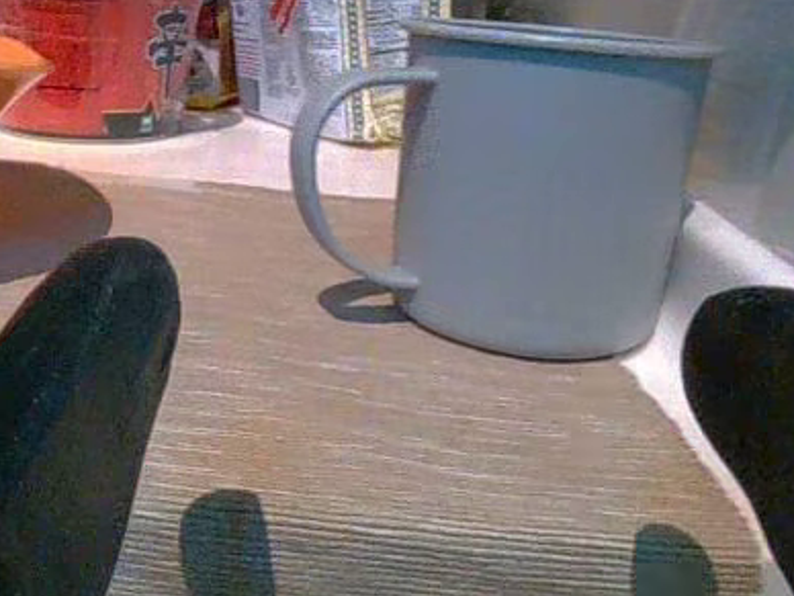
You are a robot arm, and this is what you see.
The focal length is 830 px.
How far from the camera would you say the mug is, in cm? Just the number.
19.1
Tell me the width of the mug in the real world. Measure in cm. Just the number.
10.2
